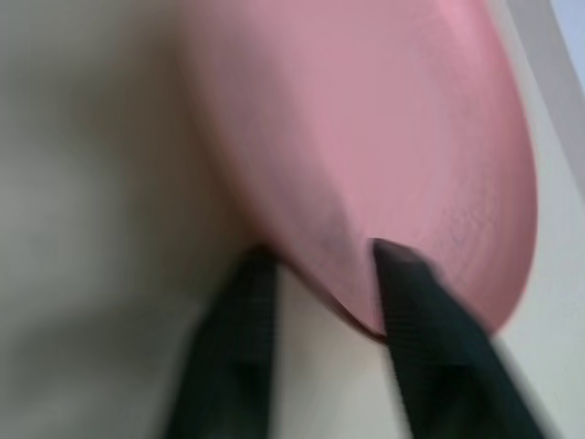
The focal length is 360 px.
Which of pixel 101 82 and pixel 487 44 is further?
pixel 487 44

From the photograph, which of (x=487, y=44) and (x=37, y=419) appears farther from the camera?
(x=487, y=44)

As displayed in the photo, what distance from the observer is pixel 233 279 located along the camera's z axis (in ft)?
0.254

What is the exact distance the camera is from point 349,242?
0.116m

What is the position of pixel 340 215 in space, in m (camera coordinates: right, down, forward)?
(0.015, -0.002, 0.117)

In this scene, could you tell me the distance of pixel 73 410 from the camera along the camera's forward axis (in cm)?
6.7

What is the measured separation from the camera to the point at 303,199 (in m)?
0.108

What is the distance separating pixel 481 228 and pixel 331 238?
98mm

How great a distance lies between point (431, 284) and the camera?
0.074m

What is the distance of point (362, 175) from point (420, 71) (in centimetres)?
7.7

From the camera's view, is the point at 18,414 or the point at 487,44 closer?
the point at 18,414

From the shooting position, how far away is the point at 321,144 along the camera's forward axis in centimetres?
11.6

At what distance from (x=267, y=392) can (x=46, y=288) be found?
4.6 cm

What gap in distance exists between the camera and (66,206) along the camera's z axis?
72 millimetres

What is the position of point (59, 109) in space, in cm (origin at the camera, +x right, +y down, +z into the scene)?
(-4.9, -2.4, 7.5)

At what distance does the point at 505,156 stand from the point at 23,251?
0.693 feet

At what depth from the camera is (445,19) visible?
184mm
